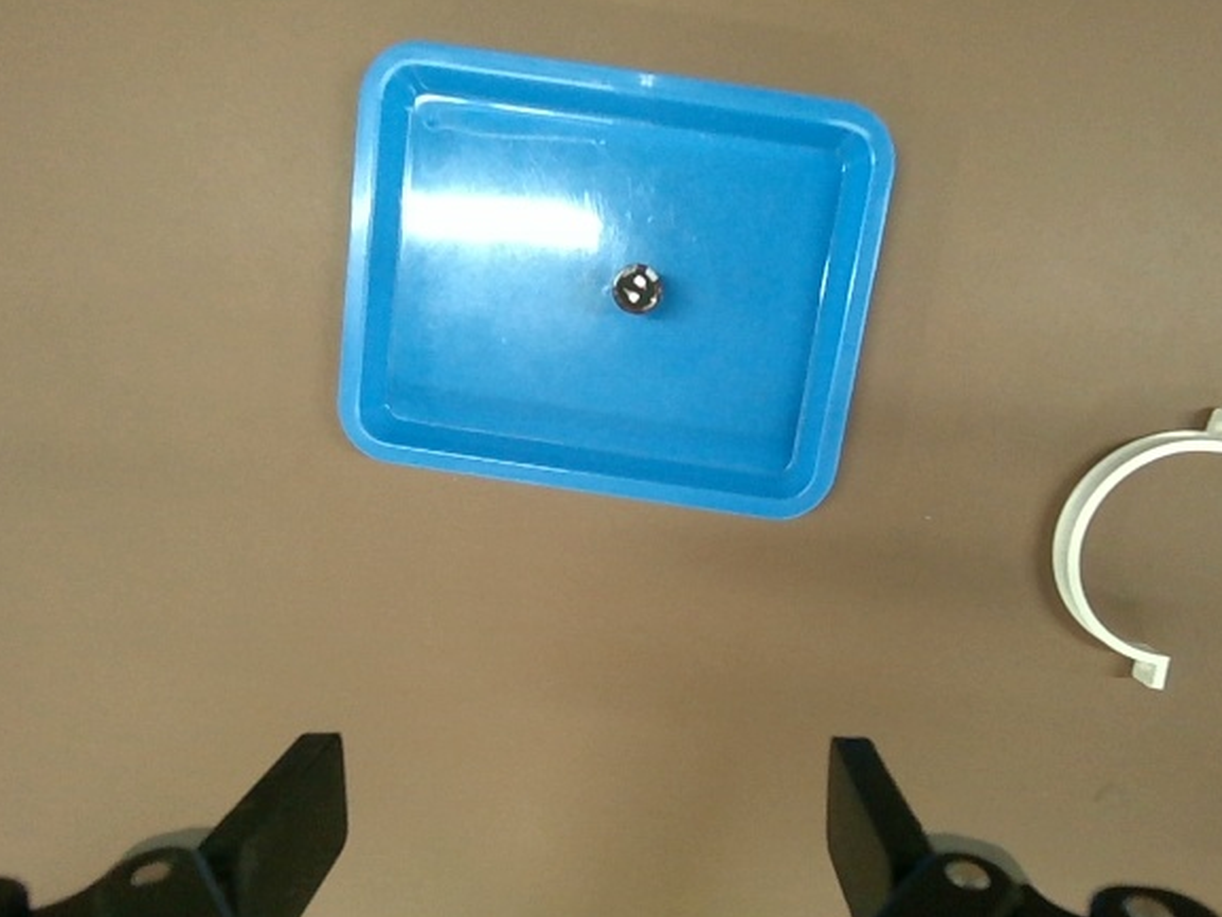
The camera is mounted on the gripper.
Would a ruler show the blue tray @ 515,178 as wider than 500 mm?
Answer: no
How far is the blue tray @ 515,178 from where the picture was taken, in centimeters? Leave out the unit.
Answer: 53.4
